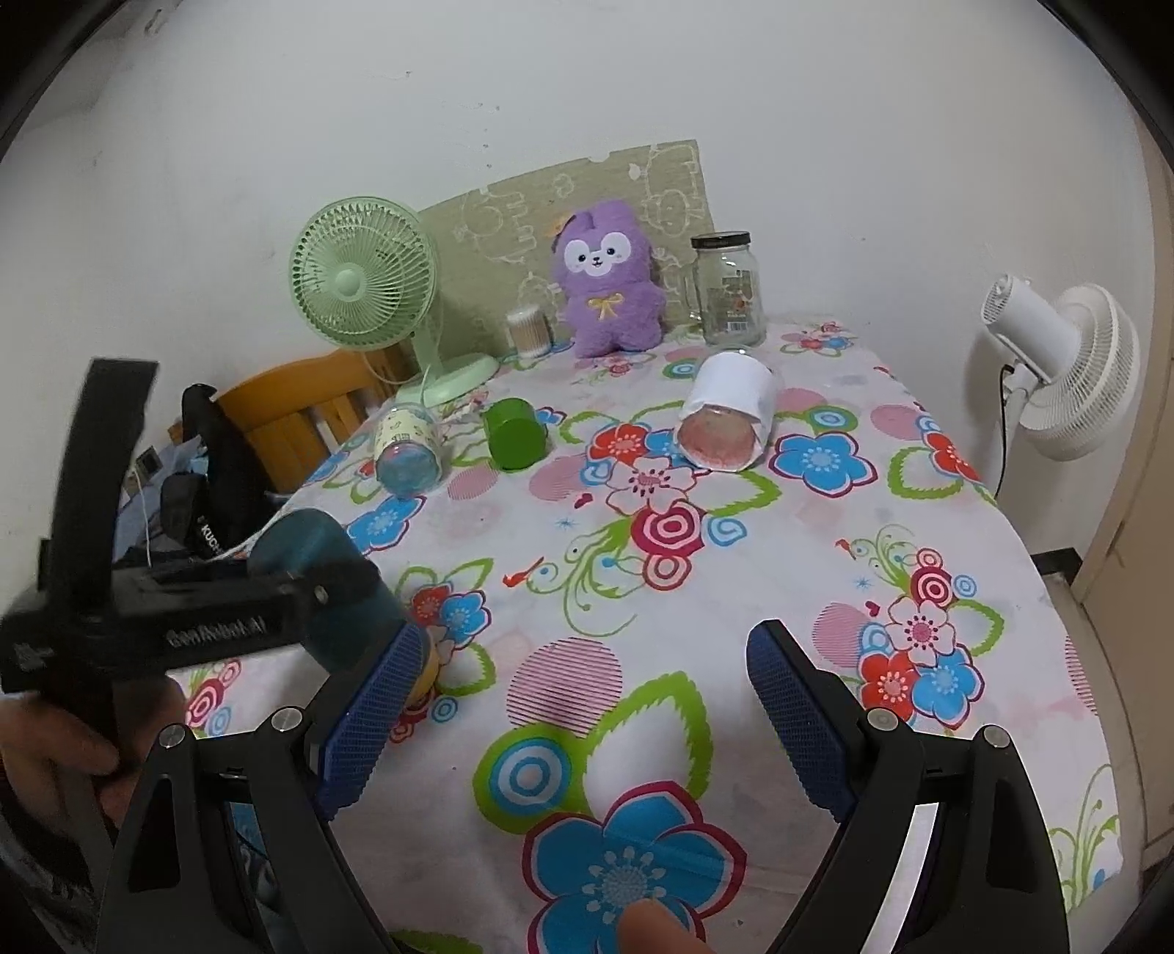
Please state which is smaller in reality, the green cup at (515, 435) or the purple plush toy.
The green cup

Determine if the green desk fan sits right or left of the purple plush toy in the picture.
Left

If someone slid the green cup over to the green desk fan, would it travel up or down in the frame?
Up

